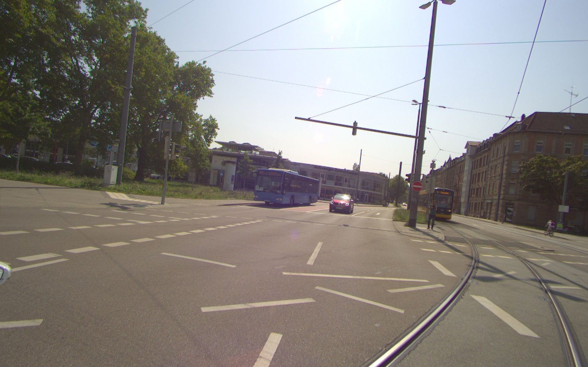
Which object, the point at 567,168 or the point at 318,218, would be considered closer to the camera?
the point at 318,218

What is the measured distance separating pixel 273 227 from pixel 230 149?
64931 millimetres

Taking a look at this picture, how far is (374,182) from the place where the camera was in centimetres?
7967

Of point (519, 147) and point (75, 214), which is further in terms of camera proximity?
point (519, 147)

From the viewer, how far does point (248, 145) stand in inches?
2815

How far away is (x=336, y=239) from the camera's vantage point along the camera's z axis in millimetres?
9754

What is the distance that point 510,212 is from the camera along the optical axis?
58.6m

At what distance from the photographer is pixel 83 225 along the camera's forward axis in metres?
7.36

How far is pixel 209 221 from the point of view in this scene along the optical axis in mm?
10927

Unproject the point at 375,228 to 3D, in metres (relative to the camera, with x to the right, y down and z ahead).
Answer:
(4.01, 1.76, 15.13)

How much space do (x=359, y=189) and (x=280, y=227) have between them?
6484 cm

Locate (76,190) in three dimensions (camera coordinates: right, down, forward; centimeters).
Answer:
(-1131, -5, 1558)

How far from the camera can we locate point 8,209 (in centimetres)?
842

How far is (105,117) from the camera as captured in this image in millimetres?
28574

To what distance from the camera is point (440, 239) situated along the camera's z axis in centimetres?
1332

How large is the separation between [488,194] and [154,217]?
67.3m

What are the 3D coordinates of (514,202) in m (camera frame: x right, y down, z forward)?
(37.47, 1.86, 51.61)

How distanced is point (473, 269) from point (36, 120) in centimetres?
2338

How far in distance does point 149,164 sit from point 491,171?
63.1 meters

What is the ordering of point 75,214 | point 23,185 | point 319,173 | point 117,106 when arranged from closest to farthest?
point 75,214 < point 23,185 < point 117,106 < point 319,173

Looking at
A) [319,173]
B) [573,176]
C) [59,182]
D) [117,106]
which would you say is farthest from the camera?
[319,173]

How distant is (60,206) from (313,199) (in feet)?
81.8
